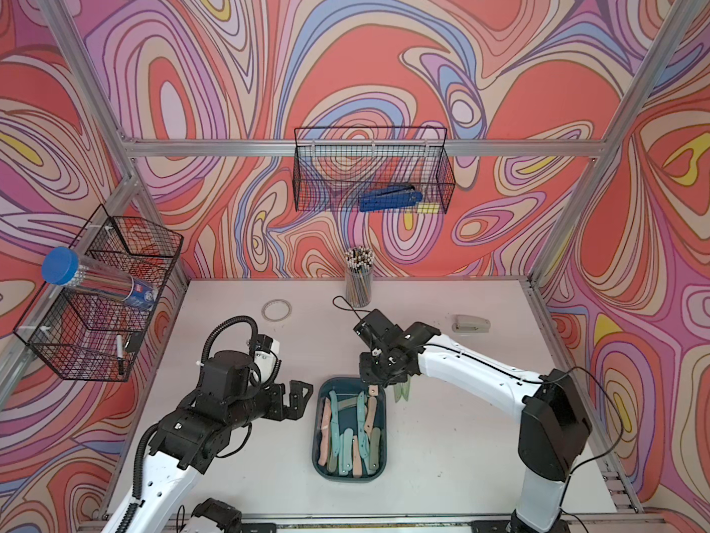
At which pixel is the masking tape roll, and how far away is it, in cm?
(290, 310), 114.7 cm
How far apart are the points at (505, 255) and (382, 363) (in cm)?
73.7
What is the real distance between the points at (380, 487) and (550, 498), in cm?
36.3
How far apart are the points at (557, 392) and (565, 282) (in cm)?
74.0
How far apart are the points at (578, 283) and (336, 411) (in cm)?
77.9
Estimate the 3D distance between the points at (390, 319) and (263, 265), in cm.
45.6
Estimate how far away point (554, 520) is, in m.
0.618
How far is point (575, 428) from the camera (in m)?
0.499
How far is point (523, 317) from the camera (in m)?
1.132
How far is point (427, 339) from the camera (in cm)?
61.5
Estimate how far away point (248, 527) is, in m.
0.769
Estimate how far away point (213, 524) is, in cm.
63.4
